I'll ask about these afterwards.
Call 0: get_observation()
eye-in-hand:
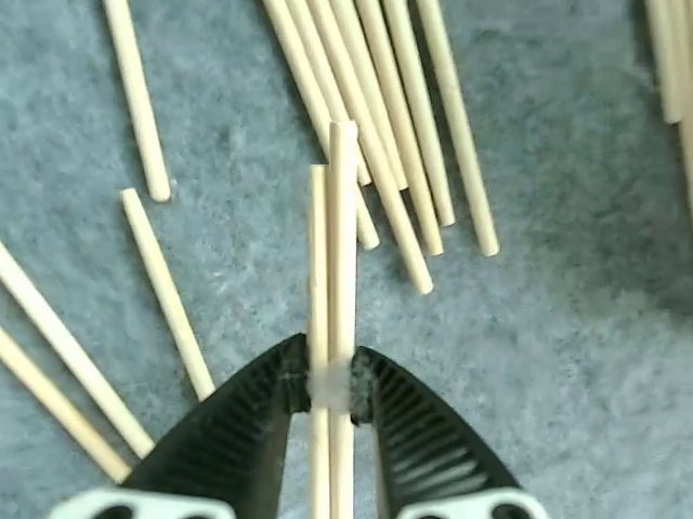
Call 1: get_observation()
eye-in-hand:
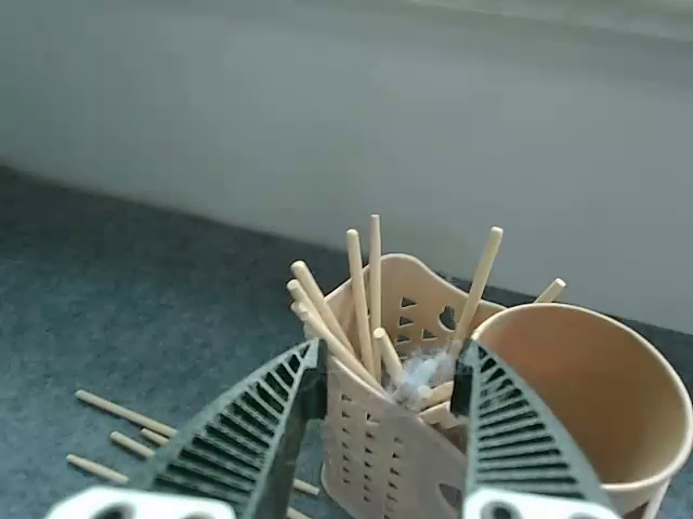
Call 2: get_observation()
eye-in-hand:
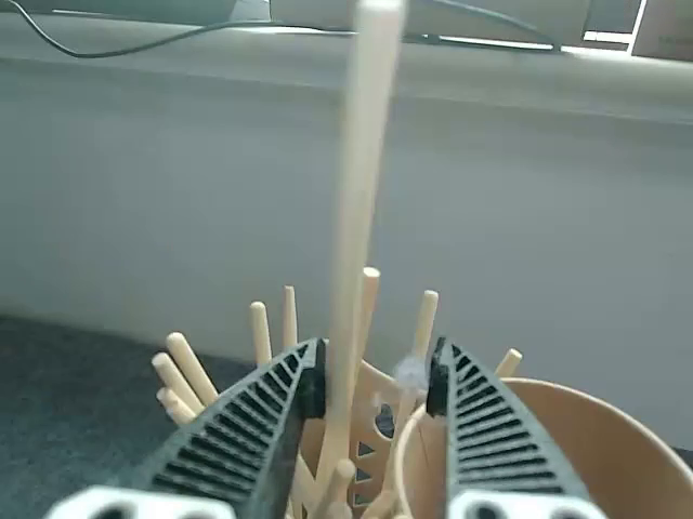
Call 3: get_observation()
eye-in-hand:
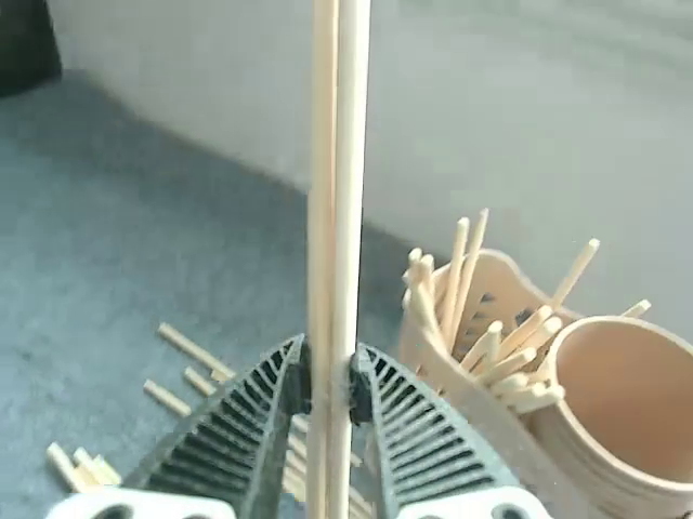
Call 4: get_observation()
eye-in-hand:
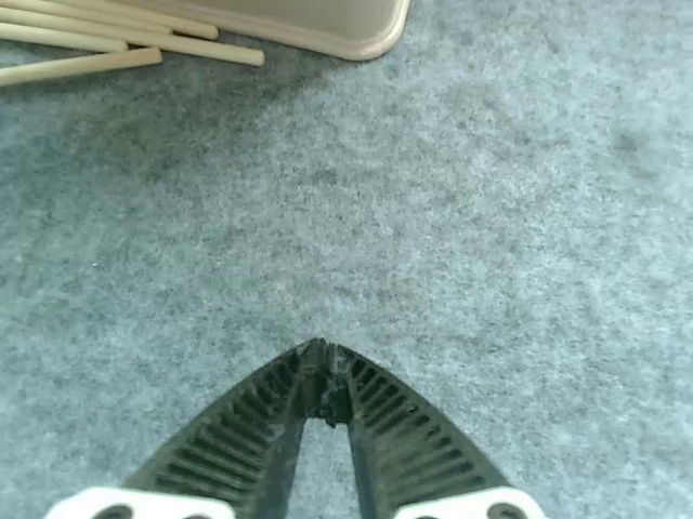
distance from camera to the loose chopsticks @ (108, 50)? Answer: 181mm.
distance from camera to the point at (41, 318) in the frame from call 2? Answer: 496mm.
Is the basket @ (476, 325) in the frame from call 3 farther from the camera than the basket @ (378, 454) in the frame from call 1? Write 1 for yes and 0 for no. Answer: 1
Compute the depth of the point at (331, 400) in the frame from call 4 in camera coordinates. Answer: 116mm.
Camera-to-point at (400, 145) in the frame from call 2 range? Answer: 341mm.
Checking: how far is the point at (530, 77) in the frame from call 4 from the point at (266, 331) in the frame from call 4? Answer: 136mm.
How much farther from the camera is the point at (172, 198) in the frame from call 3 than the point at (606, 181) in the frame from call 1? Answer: 152mm.
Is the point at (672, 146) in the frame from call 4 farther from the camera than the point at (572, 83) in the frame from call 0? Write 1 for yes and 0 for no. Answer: 1
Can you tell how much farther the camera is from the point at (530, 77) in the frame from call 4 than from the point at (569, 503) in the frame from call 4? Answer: 46mm.
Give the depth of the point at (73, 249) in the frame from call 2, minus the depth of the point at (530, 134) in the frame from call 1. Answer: 82mm.
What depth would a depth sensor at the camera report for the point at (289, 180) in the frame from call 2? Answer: 372mm.
